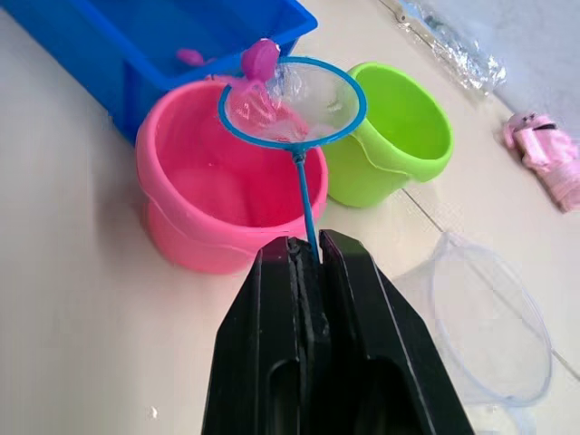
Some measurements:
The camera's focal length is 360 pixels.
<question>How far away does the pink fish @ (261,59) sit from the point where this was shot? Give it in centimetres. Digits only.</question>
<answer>19.7</answer>
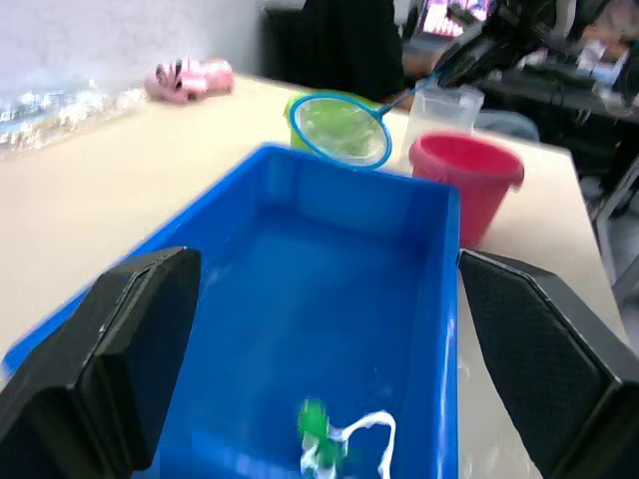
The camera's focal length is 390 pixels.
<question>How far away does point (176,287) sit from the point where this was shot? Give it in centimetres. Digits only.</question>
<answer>8.0</answer>
